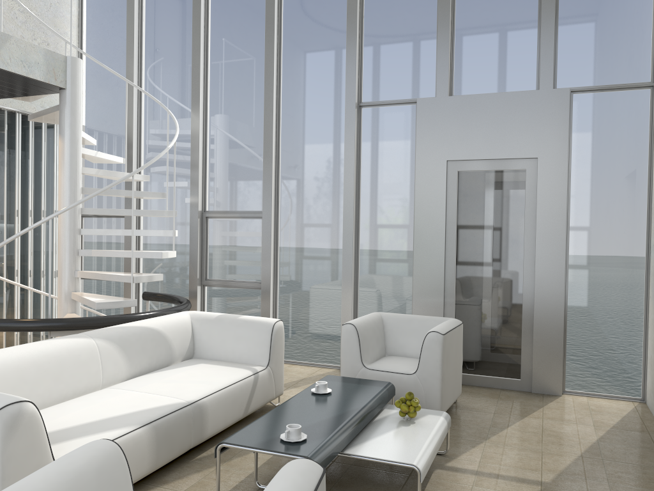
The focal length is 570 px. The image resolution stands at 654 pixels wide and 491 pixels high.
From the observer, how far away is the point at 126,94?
6338 millimetres

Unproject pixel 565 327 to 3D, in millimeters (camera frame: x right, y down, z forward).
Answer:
(2136, 735, 5071)

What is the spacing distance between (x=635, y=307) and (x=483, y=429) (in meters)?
1.89

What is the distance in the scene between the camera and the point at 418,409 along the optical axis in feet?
11.1

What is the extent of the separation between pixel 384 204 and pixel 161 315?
2.38m

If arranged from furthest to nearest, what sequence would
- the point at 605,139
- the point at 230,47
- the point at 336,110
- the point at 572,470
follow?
1. the point at 230,47
2. the point at 336,110
3. the point at 605,139
4. the point at 572,470

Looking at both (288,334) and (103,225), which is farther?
(103,225)

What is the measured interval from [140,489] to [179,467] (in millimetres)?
318

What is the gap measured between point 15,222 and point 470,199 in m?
4.92

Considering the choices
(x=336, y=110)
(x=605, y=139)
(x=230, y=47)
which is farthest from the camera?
(x=230, y=47)

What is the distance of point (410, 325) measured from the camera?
15.6 feet

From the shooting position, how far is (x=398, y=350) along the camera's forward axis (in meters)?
4.76

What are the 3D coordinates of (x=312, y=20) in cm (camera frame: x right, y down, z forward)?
(-15, -235, 592)

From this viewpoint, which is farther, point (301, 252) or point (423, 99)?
point (301, 252)

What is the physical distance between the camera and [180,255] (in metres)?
6.55

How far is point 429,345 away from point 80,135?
3.77 m

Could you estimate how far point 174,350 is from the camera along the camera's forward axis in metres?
4.34

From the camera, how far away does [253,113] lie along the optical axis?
6186 millimetres

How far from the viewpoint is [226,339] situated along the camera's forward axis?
4506 mm

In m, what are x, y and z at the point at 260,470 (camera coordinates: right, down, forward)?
(-0.39, 1.32, 3.31)

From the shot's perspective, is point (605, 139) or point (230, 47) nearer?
point (605, 139)

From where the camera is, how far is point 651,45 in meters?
4.80

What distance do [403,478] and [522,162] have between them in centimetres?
309
